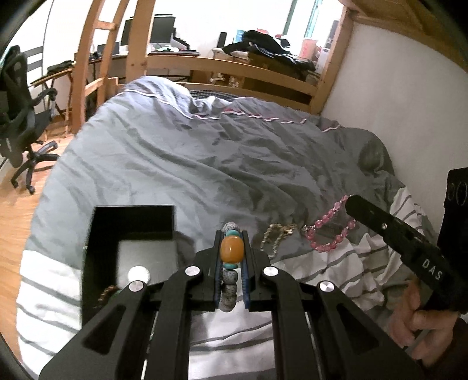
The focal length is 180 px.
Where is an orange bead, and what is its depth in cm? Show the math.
Pixel: (231, 250)
Edge pixels: (220, 249), (244, 249)
Apparent size = 244 - 220 = 24 px
True size ~ 1.2 cm
Depth = focal length * true size / apparent size = 180 * 1.2 / 24 = 9.0 cm
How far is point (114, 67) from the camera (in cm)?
114.6
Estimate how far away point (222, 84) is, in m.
1.46
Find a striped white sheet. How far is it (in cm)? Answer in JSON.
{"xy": [241, 335], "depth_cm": 17.2}
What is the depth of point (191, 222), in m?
0.29
